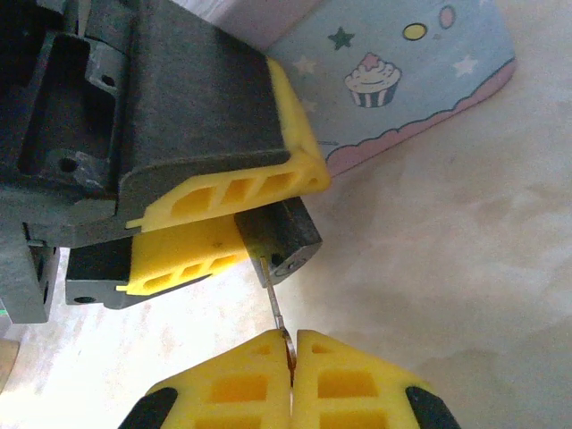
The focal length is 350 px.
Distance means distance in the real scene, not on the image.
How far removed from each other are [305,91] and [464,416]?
0.10m

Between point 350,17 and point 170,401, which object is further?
point 350,17

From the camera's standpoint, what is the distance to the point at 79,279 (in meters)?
0.09

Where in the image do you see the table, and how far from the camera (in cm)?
[465, 268], 9.4 cm

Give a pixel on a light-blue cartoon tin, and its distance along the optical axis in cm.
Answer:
(402, 80), 10.8 cm

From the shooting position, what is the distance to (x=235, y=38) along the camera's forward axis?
3.69 inches

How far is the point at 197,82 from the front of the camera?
7.9cm

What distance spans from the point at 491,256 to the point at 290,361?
5.8 cm

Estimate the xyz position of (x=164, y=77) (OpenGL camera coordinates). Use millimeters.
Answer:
(-26, 30, -74)

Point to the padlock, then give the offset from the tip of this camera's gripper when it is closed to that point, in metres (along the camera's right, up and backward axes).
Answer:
(278,237), offset (-0.003, 0.030, -0.013)

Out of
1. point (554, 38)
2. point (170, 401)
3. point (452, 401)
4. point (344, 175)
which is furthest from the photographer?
point (344, 175)

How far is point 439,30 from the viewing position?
96mm

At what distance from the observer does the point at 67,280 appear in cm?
9.2

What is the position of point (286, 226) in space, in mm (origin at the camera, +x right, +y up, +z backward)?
(0, -2, -103)

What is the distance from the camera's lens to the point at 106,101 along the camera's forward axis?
76 mm

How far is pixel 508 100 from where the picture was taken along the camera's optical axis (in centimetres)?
10.7

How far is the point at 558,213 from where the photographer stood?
84mm

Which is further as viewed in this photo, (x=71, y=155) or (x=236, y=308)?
(x=236, y=308)

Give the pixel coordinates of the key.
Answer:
(275,304)

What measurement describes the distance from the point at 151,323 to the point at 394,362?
0.520 ft

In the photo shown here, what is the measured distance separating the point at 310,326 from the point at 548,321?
0.07m
